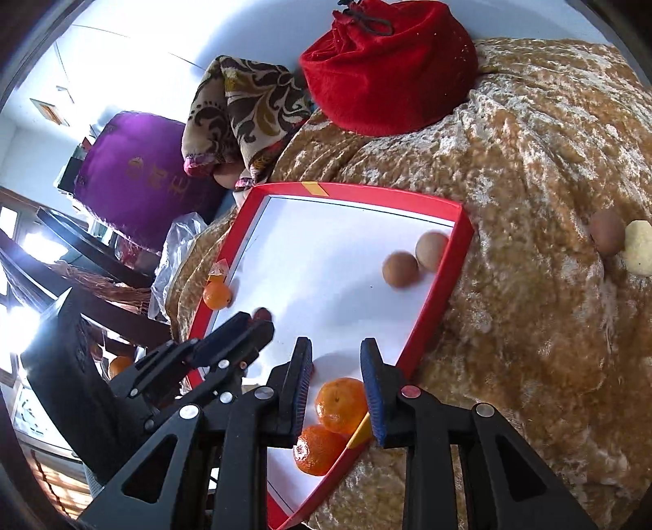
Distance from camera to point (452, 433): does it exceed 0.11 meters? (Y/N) N
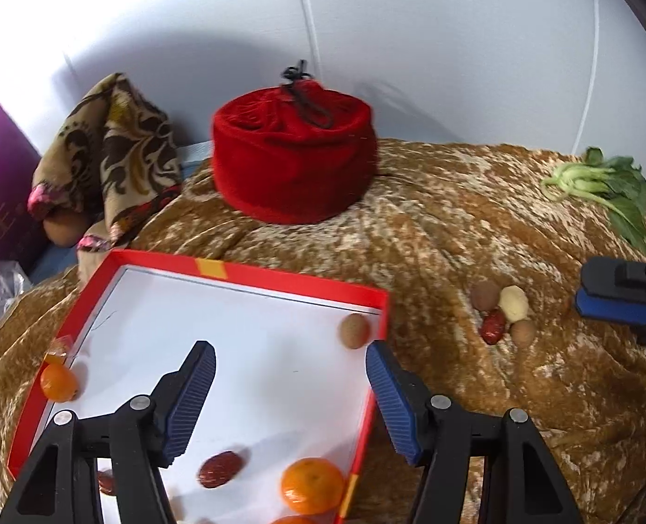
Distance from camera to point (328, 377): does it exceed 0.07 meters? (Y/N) Y
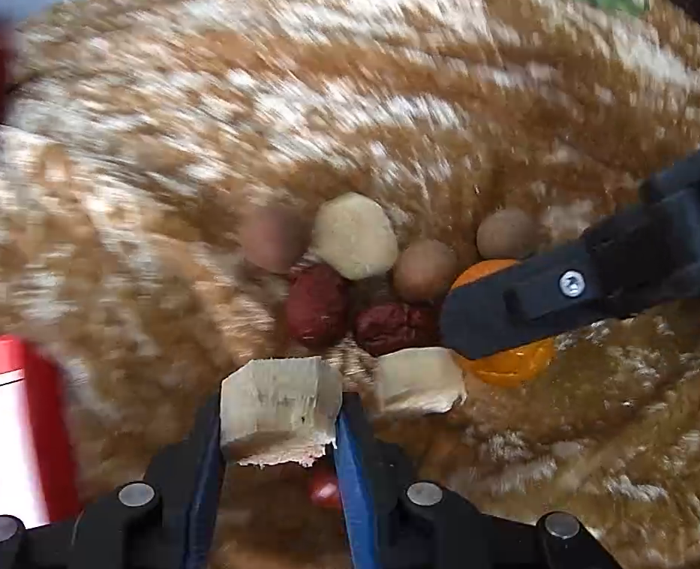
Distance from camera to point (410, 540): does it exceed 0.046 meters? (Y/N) Y
